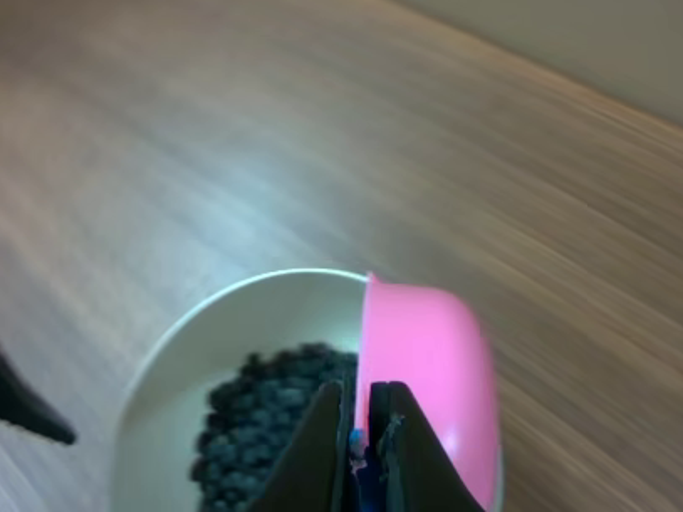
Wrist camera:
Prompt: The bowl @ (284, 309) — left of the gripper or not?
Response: Yes.

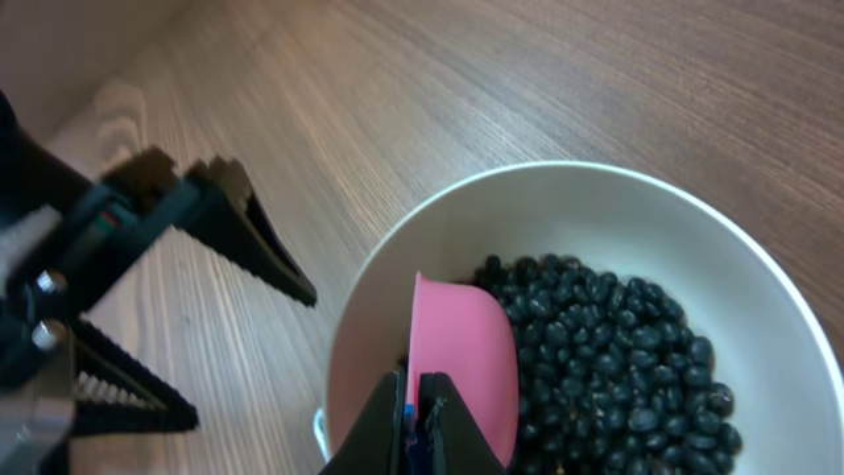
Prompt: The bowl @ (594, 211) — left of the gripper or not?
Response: No.

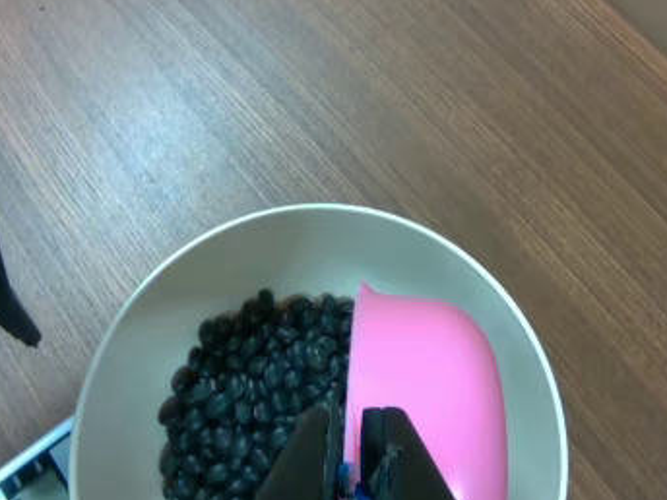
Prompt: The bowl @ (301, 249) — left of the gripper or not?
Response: Yes.

